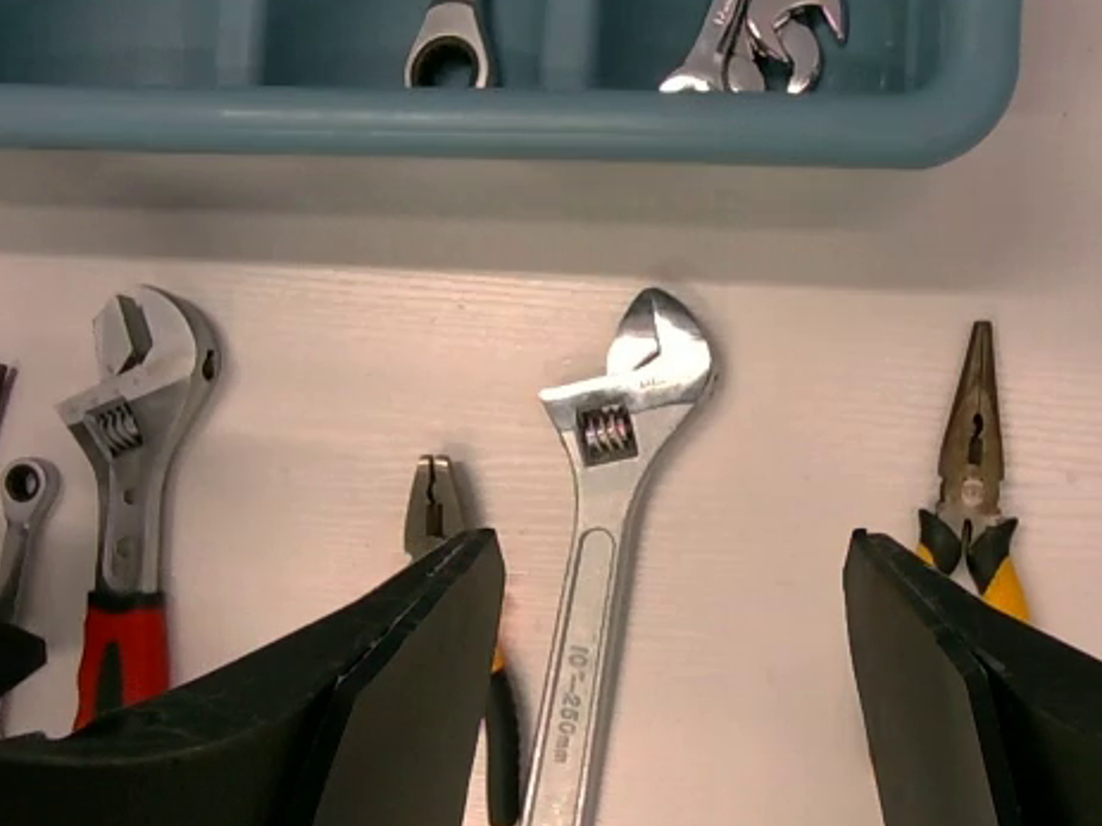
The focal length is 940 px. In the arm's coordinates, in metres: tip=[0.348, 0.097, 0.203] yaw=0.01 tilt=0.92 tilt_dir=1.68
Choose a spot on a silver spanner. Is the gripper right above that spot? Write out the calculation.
Silver spanner: pixel (615, 422)
Where the gripper would land: (750, 506)
Error right in the image: about -0.049 m
Error up in the image: about 0.031 m
Image right, in the arm's axes = (cos(yaw), sin(yaw)) = (cos(0.01), sin(0.01)) = (1.000, 0.010)
Image up, in the arm's axes = (-sin(yaw), cos(yaw)) = (-0.010, 1.000)
Move = error right * image right + error up * image up = -0.049 * (1.000, 0.010) + 0.031 * (-0.010, 1.000) = (-0.049, 0.031) m
Goal = tip + move = (0.348, 0.097) + (-0.049, 0.031) = (0.299, 0.128) m
Distance to move = sqrt((-0.049)^2 + 0.031^2) = 0.058 m
Lined up (within 0.02 m)? 0.058 >= 0.02, so no
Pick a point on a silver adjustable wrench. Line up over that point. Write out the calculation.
Silver adjustable wrench: pixel (155, 341)
Where the gripper would land: (750, 506)
Error right in the image: about -0.233 m
Error up in the image: about 0.066 m
Image right, in the arm's axes = (cos(yaw), sin(yaw)) = (cos(0.01), sin(0.01)) = (1.000, 0.010)
Image up, in the arm's axes = (-sin(yaw), cos(yaw)) = (-0.010, 1.000)
Move = error right * image right + error up * image up = -0.233 * (1.000, 0.010) + 0.066 * (-0.010, 1.000) = (-0.234, 0.064) m
Goal = tip + move = (0.348, 0.097) + (-0.234, 0.064) = (0.114, 0.161) m
Distance to move = sqrt((-0.234)^2 + 0.064^2) = 0.243 m
Already lined up (within 0.02 m)? 0.243 >= 0.02, so no
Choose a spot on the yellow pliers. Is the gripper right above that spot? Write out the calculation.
Yellow pliers: pixel (965, 524)
Where the gripper would land: (750, 506)
Error right in the image: about 0.075 m
Error up in the image: about -0.007 m
Image right, in the arm's axes = (cos(yaw), sin(yaw)) = (cos(0.01), sin(0.01)) = (1.000, 0.010)
Image up, in the arm's axes = (-sin(yaw), cos(yaw)) = (-0.010, 1.000)
Move = error right * image right + error up * image up = 0.075 * (1.000, 0.010) + (-0.007) * (-0.010, 1.000) = (0.075, -0.006) m
Goal = tip + move = (0.348, 0.097) + (0.075, -0.006) = (0.423, 0.091) m
Distance to move = sqrt(0.075^2 + (-0.006)^2) = 0.075 m
Lined up (within 0.02 m)? 0.075 >= 0.02, so no
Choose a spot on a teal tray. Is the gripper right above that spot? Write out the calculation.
Teal tray: pixel (117, 1)
Where the gripper would land: (750, 506)
Error right in the image: about -0.253 m
Error up in the image: about 0.207 m
Image right, in the arm's axes = (cos(yaw), sin(yaw)) = (cos(0.01), sin(0.01)) = (1.000, 0.010)
Image up, in the arm's axes = (-sin(yaw), cos(yaw)) = (-0.010, 1.000)
Move = error right * image right + error up * image up = -0.253 * (1.000, 0.010) + 0.207 * (-0.010, 1.000) = (-0.255, 0.204) m
Goal = tip + move = (0.348, 0.097) + (-0.255, 0.204) = (0.093, 0.301) m
Distance to move = sqrt((-0.255)^2 + 0.204^2) = 0.327 m
Lined up (within 0.02 m)? 0.327 >= 0.02, so no
